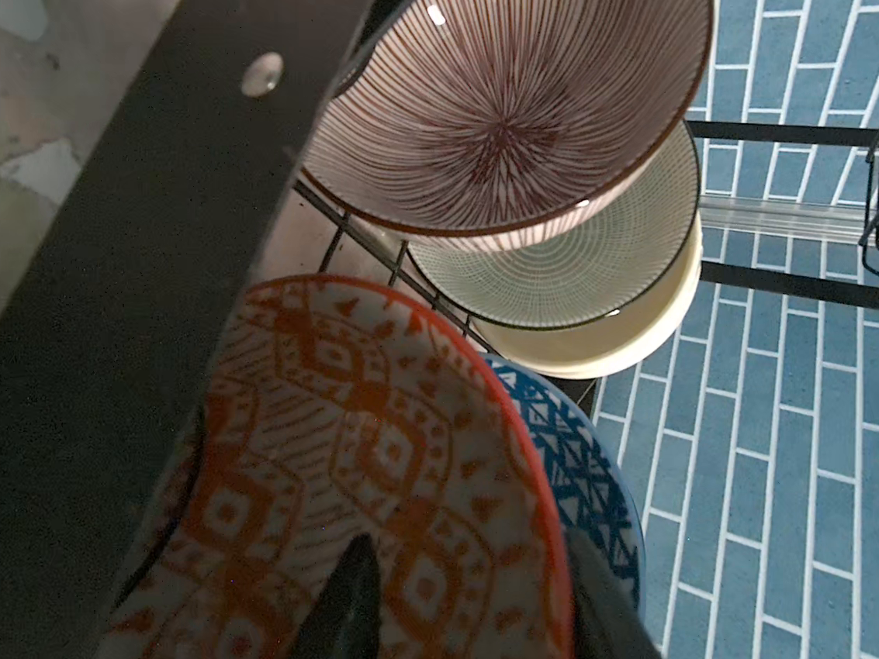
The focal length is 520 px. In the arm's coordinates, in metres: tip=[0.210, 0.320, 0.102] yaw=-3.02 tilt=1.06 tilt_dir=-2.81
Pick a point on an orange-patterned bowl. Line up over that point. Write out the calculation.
Orange-patterned bowl: pixel (429, 446)
Going straight down, the gripper lands at: (455, 561)
Offset right in the picture ≈ 0.013 m (measured parallel to the ground, though from here the point appears left of the landing spot)
Offset up in the picture ≈ 0.009 m
Picture right, in the arm's axes = (cos(yaw), sin(yaw)) = (cos(-3.02), sin(-3.02)) = (-0.993, -0.121)
Picture up, in the arm's axes = (-sin(yaw), cos(yaw)) = (0.121, -0.993)
Move = offset right × picture right + offset up × picture up = 0.013 × (-0.993, -0.121) + 0.009 × (0.121, -0.993) = (-0.012, -0.011) m
New position = tip + move = (0.210, 0.320) + (-0.012, -0.011) = (0.198, 0.309) m
Length of the move = √((-0.012)² + (-0.011)²) = 0.016 m
Lined up before the move (within 0.02 m)? 0.016 < 0.02, so yes
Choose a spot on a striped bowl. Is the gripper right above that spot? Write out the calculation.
Striped bowl: pixel (522, 91)
Going straight down, the gripper lands at: (455, 561)
Offset right in the picture ≈ 0.109 m
Offset up in the picture ≈ 0.075 m
Picture right, in the arm's axes = (cos(yaw), sin(yaw)) = (cos(-3.02), sin(-3.02)) = (-0.993, -0.121)
Picture up, in the arm's axes = (-sin(yaw), cos(yaw)) = (0.121, -0.993)
Move = offset right × picture right + offset up × picture up = 0.109 × (-0.993, -0.121) + 0.075 × (0.121, -0.993) = (-0.099, -0.088) m
New position = tip + move = (0.210, 0.320) + (-0.099, -0.088) = (0.111, 0.232) m
Length of the move = √((-0.099)² + (-0.088)²) = 0.132 m
Lined up (within 0.02 m)? 0.132 ≥ 0.02, so no
